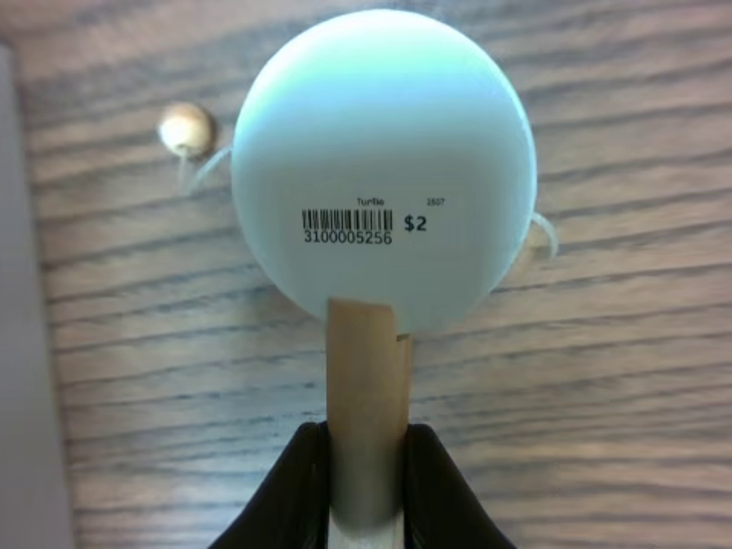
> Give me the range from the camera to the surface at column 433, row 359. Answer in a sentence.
I'd estimate 13.1 centimetres.
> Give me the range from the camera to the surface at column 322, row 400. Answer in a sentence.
I'd estimate 13.2 centimetres.
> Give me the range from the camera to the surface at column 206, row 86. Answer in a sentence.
I'd estimate 11.8 centimetres.
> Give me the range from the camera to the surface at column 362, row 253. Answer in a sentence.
I'd estimate 7.6 centimetres.
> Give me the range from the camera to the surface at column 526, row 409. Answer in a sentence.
I'd estimate 13.4 centimetres.
